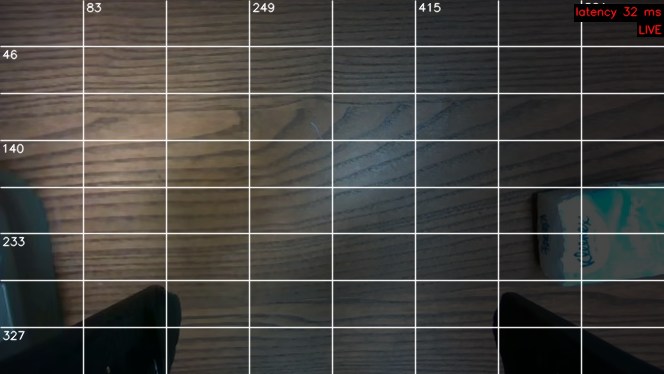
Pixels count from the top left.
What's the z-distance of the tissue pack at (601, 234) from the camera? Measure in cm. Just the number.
18

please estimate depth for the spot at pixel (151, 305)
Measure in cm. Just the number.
9

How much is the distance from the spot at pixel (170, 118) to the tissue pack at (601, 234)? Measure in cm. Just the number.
26

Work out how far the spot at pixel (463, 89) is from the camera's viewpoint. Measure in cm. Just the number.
21

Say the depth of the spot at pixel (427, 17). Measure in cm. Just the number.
20

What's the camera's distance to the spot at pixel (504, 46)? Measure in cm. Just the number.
20

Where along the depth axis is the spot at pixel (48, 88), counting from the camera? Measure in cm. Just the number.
20

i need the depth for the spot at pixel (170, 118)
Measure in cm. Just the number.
20

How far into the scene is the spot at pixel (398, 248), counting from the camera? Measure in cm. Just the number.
21

